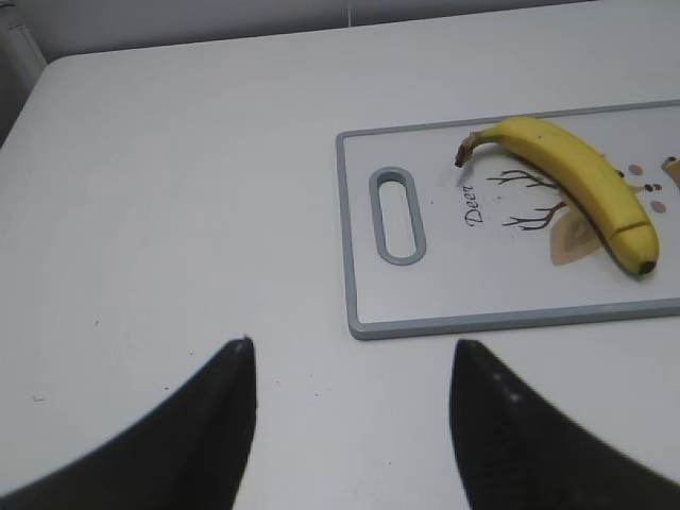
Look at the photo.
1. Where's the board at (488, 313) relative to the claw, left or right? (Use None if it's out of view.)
Right, judging by the image.
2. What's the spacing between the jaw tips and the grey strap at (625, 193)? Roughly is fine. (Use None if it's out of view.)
None
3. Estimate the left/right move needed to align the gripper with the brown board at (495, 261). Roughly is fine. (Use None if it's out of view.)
None
